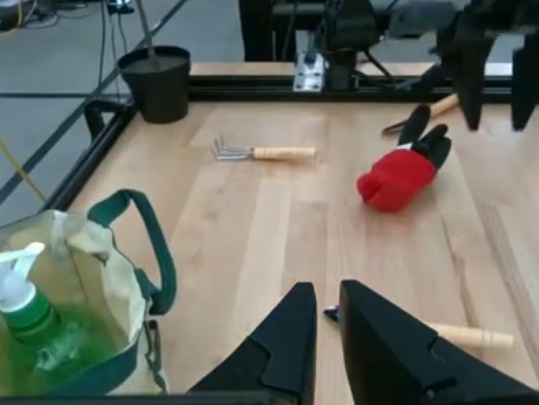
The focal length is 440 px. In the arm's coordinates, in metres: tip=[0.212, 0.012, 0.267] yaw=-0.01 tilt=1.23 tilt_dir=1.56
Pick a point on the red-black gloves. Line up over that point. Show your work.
Red-black gloves: at (401, 174)
Spot straight below the gripper: below the image
Gap right in the image ≈ 0.128 m
Gap up in the image ≈ 0.370 m
Image right, in the arm's axes = (cos(yaw), sin(yaw)) = (cos(-0.01), sin(-0.01)) = (1.000, -0.010)
Image up, in the arm's axes = (-sin(yaw), cos(yaw)) = (0.010, 1.000)
Move = gap right × image right + gap up × image up = 0.128 × (1.000, -0.010) + 0.370 × (0.010, 1.000) = (0.132, 0.369) m
Goal = tip + move = (0.212, 0.012) + (0.132, 0.369) = (0.344, 0.381) m
Length of the move = √(0.132² + 0.369²) = 0.392 m
Lined up already (within 0.02 m)? 0.392 ≥ 0.02, so no
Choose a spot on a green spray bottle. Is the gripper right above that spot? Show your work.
Green spray bottle: at (8, 309)
Spot straight below the gripper: below the image
Gap right in the image ≈ -0.212 m
Gap up in the image ≈ 0.132 m
Image right, in the arm's axes = (cos(yaw), sin(yaw)) = (cos(-0.01), sin(-0.01)) = (1.000, -0.010)
Image up, in the arm's axes = (-sin(yaw), cos(yaw)) = (0.010, 1.000)
Move = gap right × image right + gap up × image up = -0.212 × (1.000, -0.010) + 0.132 × (0.010, 1.000) = (-0.211, 0.134) m
Goal = tip + move = (0.212, 0.012) + (-0.211, 0.134) = (0.001, 0.146) m
Length of the move = √((-0.211)² + 0.134²) = 0.250 m
Lined up (within 0.02 m)? 0.250 ≥ 0.02, so no
